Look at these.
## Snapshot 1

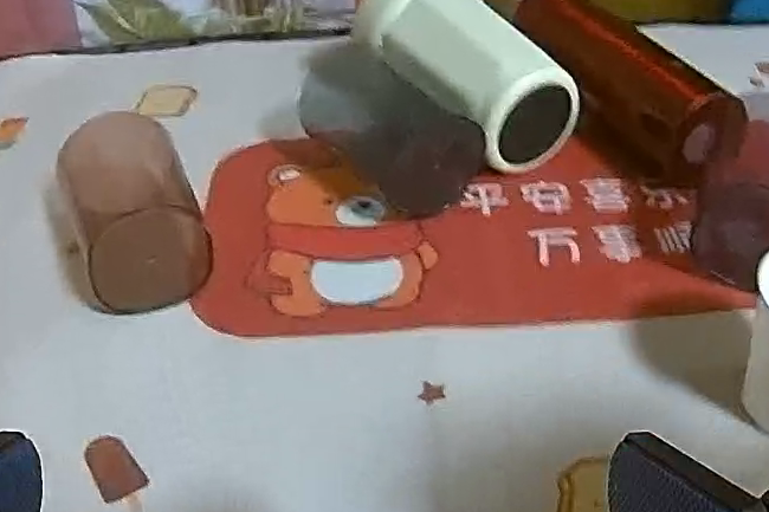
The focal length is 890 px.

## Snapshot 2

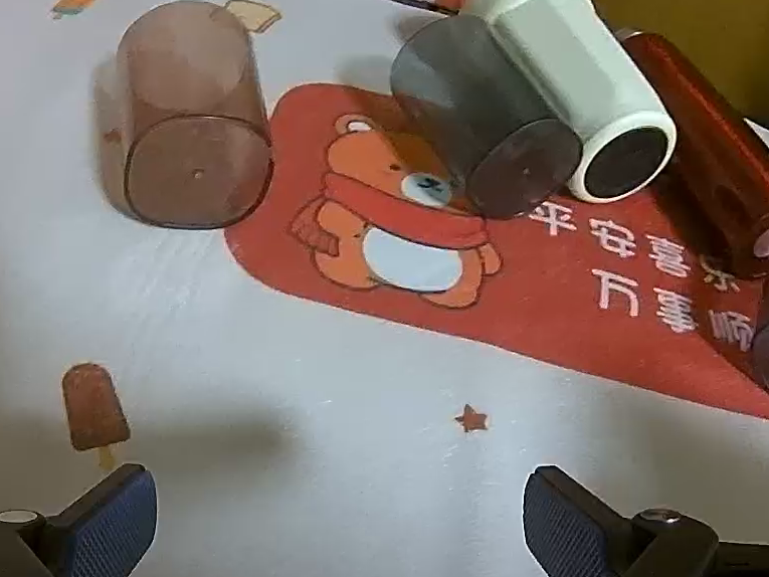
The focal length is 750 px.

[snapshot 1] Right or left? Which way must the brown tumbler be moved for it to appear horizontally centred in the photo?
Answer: Right
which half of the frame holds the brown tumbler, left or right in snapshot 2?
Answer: Right
